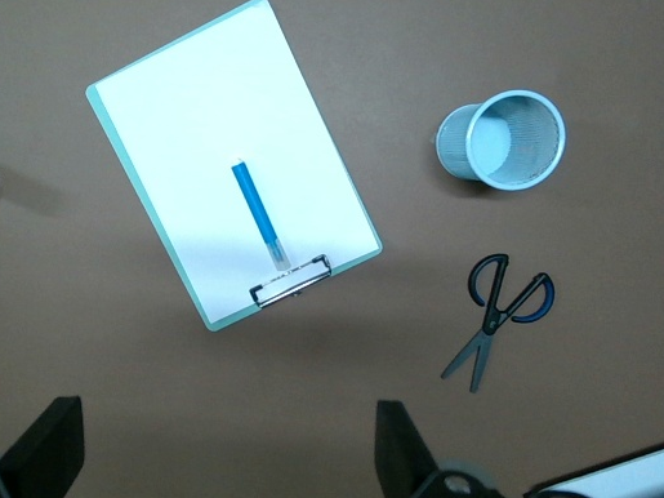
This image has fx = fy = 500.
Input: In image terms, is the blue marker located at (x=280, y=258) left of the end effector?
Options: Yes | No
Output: No
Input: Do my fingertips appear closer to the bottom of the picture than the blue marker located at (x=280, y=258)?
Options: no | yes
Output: yes
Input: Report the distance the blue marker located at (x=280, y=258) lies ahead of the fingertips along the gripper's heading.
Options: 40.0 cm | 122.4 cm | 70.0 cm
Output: 40.0 cm
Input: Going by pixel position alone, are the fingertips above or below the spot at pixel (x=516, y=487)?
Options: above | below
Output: above
